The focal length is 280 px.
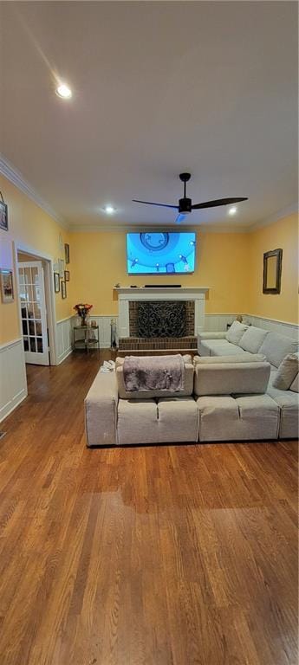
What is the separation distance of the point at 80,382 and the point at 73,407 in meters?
0.91

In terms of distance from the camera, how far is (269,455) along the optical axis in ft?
8.16

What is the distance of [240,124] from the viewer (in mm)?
2484

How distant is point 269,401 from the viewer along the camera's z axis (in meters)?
2.65

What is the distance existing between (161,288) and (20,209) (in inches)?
138

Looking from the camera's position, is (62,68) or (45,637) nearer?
(45,637)

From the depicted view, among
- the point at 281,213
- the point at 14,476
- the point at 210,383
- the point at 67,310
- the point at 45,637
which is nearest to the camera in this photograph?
the point at 45,637

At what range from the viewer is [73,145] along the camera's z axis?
111 inches

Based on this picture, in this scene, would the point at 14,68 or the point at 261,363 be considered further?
the point at 261,363

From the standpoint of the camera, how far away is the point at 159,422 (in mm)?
2559

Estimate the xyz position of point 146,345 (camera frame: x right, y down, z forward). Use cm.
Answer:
(-8, 30, 643)

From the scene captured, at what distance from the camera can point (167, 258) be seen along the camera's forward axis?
255 inches

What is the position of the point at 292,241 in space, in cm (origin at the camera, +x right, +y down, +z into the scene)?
(245, -157, 488)

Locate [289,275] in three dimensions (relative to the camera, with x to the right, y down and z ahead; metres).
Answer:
(2.45, -0.99, 4.97)

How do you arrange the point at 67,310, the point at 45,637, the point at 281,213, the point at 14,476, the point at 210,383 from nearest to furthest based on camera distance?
1. the point at 45,637
2. the point at 14,476
3. the point at 210,383
4. the point at 281,213
5. the point at 67,310

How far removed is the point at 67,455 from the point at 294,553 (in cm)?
179

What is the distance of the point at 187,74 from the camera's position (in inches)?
74.6

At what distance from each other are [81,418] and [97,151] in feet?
9.43

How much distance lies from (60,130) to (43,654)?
341cm

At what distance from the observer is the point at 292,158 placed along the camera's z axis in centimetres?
317

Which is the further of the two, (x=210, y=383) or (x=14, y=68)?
(x=210, y=383)

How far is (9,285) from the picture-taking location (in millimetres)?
3314

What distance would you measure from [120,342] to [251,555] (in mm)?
5178
